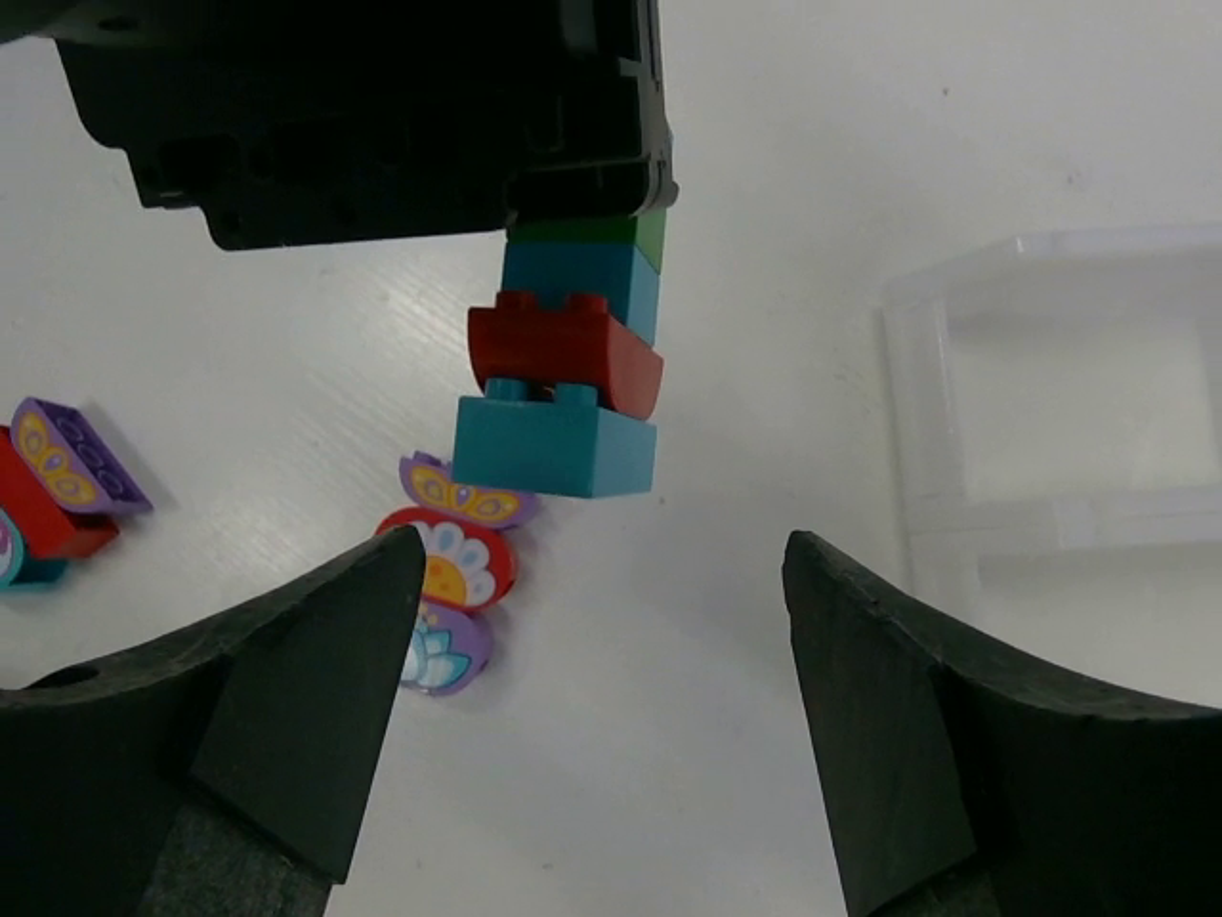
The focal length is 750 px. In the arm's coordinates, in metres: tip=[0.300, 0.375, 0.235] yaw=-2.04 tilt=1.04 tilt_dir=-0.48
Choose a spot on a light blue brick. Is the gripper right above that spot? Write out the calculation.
Light blue brick: pixel (541, 447)
Where the gripper would land: (612, 567)
Gap right in the image ≈ -0.011 m
Gap up in the image ≈ 0.020 m
Image right, in the arm's axes = (cos(yaw), sin(yaw)) = (cos(-2.04), sin(-2.04)) = (-0.452, -0.892)
Image up, in the arm's axes = (-sin(yaw), cos(yaw)) = (0.892, -0.452)
Move = gap right · image right + gap up · image up = -0.011 · (-0.452, -0.892) + 0.020 · (0.892, -0.452) = (0.023, 0.001) m
Target = tip + move = (0.300, 0.375) + (0.023, 0.001) = (0.323, 0.376) m
Distance to move = √(0.023² + 0.001²) = 0.023 m
Lined up (within 0.02 m)? 0.023 ≥ 0.02, so no
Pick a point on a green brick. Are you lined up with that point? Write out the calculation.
Green brick: pixel (642, 230)
Where the gripper would land: (612, 567)
Gap right in the image ≈ 0.009 m
Gap up in the image ≈ 0.072 m
Image right, in the arm's axes = (cos(yaw), sin(yaw)) = (cos(-2.04), sin(-2.04)) = (-0.452, -0.892)
Image up, in the arm's axes = (-sin(yaw), cos(yaw)) = (0.892, -0.452)
Move = gap right · image right + gap up · image up = 0.009 · (-0.452, -0.892) + 0.072 · (0.892, -0.452) = (0.060, -0.041) m
Target = tip + move = (0.300, 0.375) + (0.060, -0.041) = (0.360, 0.334) m
Distance to move = √(0.060² + (-0.041)²) = 0.073 m
Lined up (within 0.02 m)? 0.073 ≥ 0.02, so no
